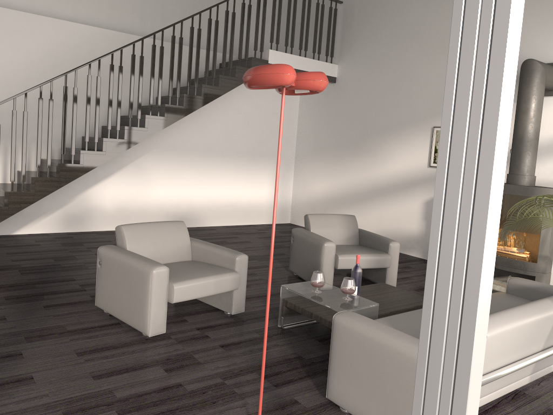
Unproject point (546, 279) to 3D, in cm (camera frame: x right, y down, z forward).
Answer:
(289, 96, 511)

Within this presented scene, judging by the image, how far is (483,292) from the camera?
1.14 m

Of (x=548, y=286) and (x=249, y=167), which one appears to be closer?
(x=548, y=286)

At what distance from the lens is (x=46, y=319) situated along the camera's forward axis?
3.68 m

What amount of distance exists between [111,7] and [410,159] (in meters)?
5.48

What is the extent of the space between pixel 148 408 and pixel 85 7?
23.1ft

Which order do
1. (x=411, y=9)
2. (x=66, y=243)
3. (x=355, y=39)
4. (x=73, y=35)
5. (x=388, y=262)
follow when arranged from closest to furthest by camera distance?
(x=388, y=262) < (x=66, y=243) < (x=73, y=35) < (x=411, y=9) < (x=355, y=39)

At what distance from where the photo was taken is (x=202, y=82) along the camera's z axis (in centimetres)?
752

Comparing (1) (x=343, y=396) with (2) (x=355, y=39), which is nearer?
(1) (x=343, y=396)

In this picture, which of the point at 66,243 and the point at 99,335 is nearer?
the point at 99,335

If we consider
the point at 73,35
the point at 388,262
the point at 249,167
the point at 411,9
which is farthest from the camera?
the point at 249,167

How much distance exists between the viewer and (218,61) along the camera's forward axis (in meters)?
8.17

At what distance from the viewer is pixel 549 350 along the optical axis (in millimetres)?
2680

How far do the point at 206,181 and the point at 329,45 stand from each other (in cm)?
319

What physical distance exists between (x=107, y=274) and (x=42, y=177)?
264cm

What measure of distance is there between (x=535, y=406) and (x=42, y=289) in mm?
3997

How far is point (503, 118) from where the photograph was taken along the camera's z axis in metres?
1.11

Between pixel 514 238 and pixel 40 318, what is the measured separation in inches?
191

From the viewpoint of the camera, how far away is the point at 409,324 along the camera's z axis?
9.65 feet

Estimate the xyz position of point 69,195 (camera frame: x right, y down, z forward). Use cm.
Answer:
(-301, 9, 697)

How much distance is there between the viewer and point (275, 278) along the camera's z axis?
5.33 m

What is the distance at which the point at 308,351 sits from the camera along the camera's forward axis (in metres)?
3.45

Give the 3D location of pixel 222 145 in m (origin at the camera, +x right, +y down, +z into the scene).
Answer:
(-0.94, -0.77, 8.40)
